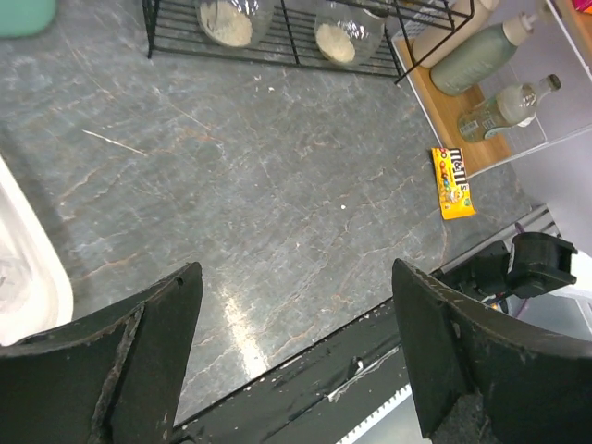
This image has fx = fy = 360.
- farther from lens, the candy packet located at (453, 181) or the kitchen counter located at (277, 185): candy packet
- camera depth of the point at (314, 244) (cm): 49.9
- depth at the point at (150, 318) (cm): 9.6
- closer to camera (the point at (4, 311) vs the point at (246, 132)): point at (4, 311)
